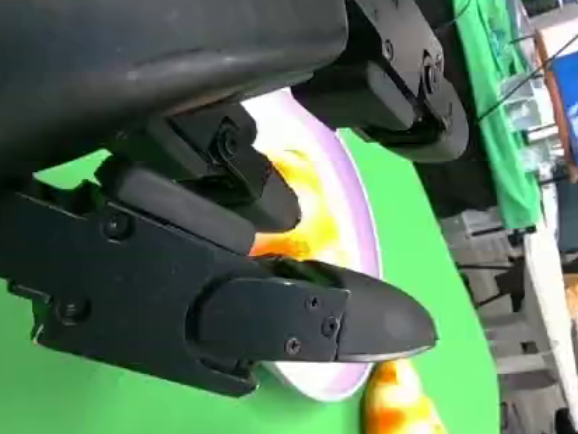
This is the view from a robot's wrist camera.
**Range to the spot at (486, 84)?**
approx. 91.2 centimeters

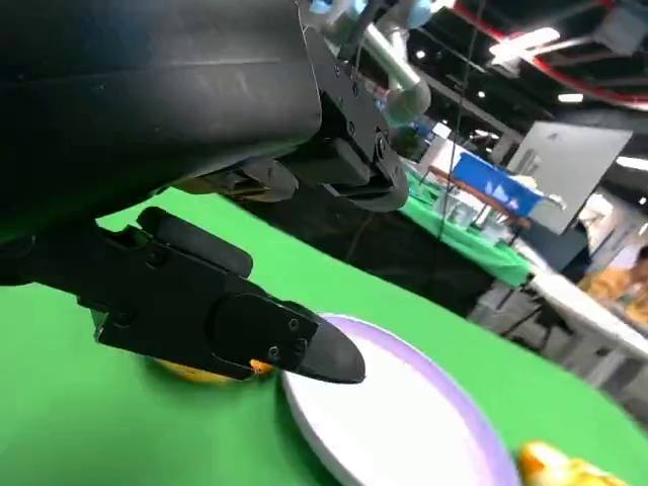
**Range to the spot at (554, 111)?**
approx. 559.9 centimeters

